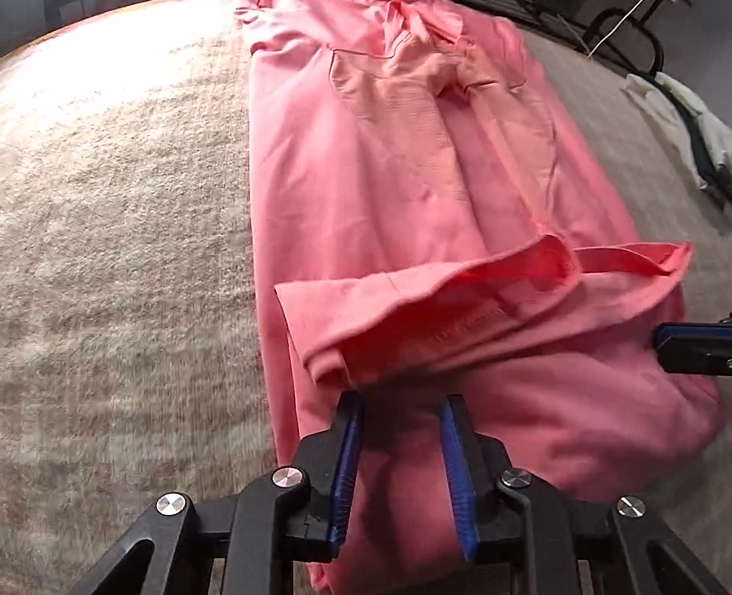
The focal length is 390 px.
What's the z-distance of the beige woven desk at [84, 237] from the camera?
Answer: Roughly 15.0 centimeters.
